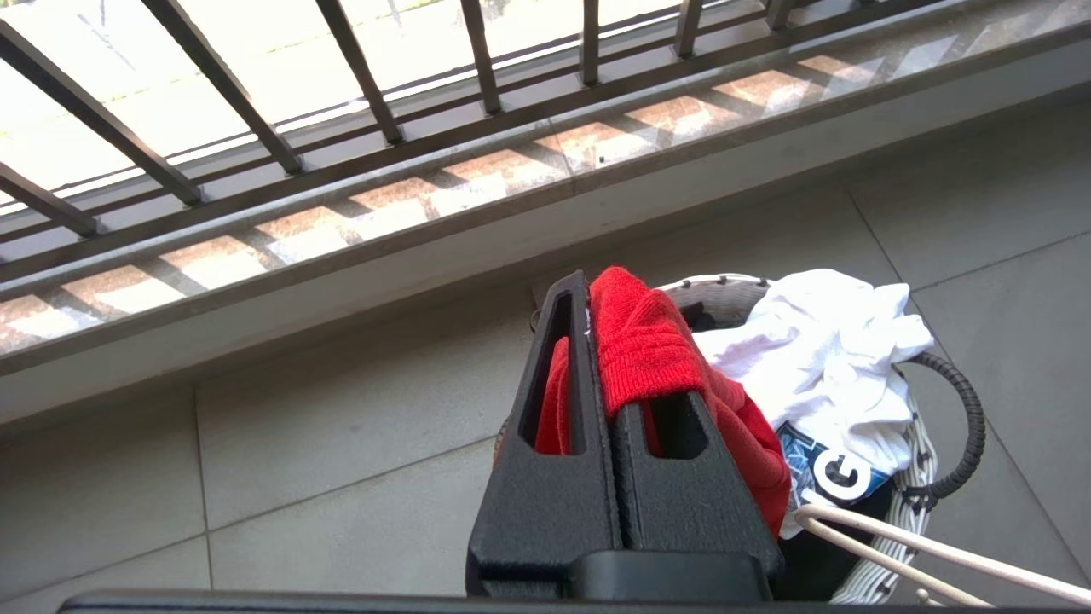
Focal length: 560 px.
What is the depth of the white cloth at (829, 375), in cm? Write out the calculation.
Physical span ≈ 21.2 cm
Edges: (786, 277), (878, 485)
Apparent span = sqrt((878 - 786)^2 + (485 - 277)^2) = 227 px
Depth = focal length * physical span / apparent span = 560 * 21.2 / 227 = 52.3 cm
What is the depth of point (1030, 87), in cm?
84.1
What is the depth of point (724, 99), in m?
0.713
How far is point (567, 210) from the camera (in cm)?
75.4
